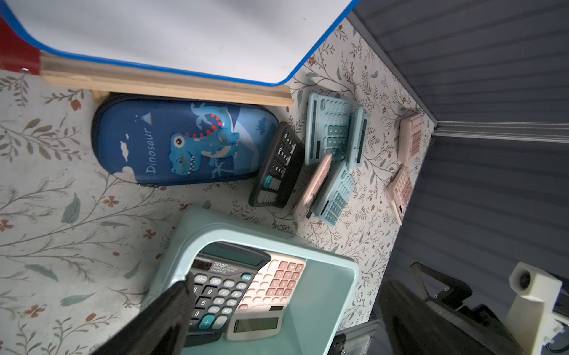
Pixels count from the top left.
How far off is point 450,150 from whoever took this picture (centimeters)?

The camera is separated from point 450,150 by 71.6 cm.

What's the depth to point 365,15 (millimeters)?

Measured from the camera, point 365,15 is 422 mm away.

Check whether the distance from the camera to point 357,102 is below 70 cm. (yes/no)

yes

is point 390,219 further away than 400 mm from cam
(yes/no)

yes

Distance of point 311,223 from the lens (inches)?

Looking through the camera, point 311,223 is about 17.9 in away.

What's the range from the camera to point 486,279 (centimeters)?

Along the camera's viewing axis, point 486,279 is 57.8 cm out.

